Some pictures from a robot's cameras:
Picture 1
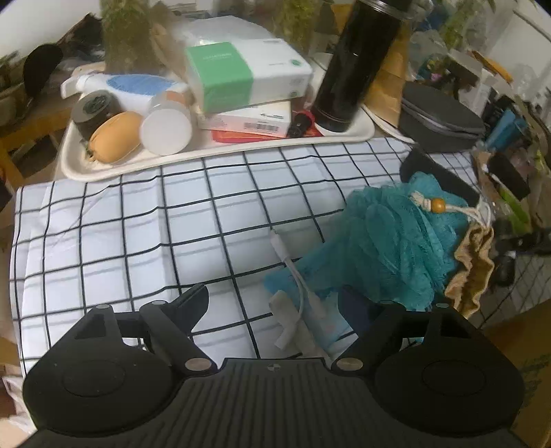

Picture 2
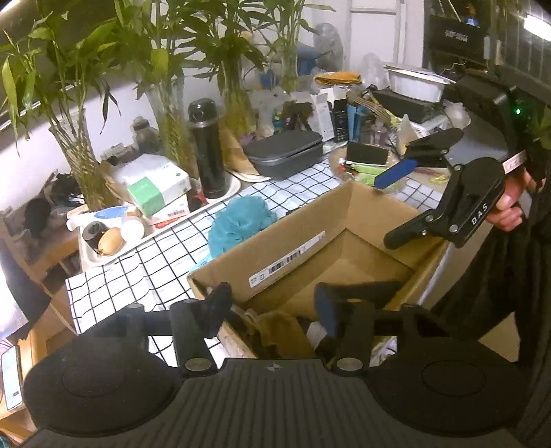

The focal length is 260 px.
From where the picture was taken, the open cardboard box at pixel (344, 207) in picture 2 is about 0.37m away.
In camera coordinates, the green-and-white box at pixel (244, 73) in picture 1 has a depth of 0.23m.
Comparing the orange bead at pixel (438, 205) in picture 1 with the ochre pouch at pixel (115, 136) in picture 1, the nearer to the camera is the orange bead.
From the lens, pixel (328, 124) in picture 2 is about 0.79m away.
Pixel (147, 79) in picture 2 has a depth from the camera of 0.49m.
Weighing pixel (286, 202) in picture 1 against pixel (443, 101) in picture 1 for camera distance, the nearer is pixel (286, 202) in picture 1.
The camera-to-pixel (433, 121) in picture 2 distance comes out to 0.75m.
